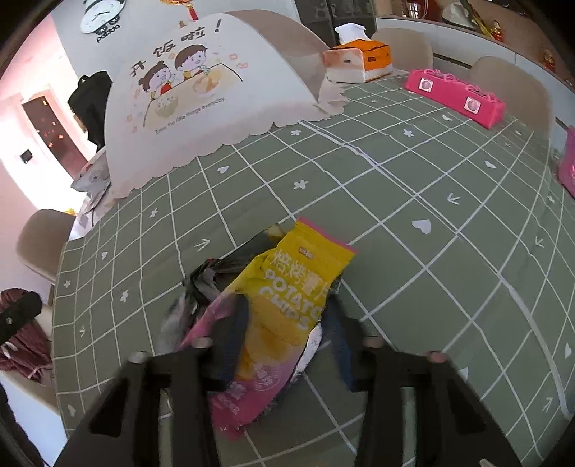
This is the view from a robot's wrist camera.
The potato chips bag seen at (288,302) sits 0.117 m from the camera.
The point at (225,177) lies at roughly 0.223 m from the camera.
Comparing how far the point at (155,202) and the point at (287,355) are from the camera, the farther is the point at (155,202).
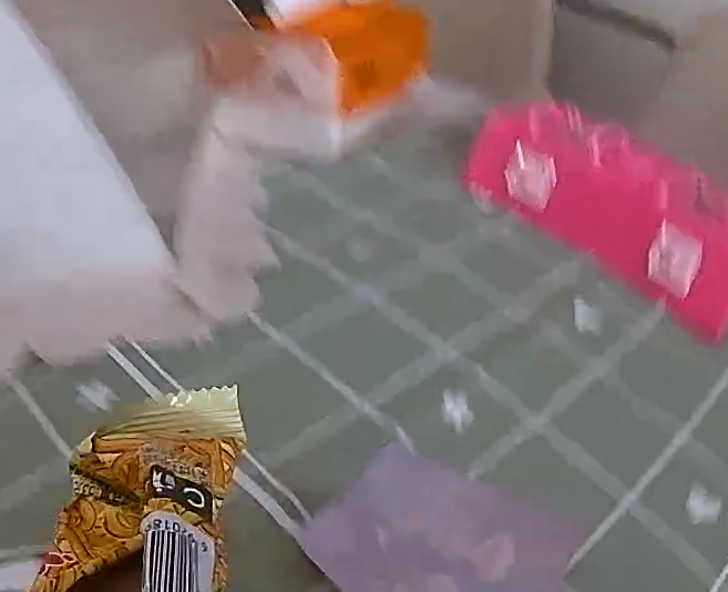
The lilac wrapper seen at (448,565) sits 0.201 m from the camera.
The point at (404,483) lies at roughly 0.224 m from the camera.
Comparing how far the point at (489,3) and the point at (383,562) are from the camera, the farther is the point at (489,3).
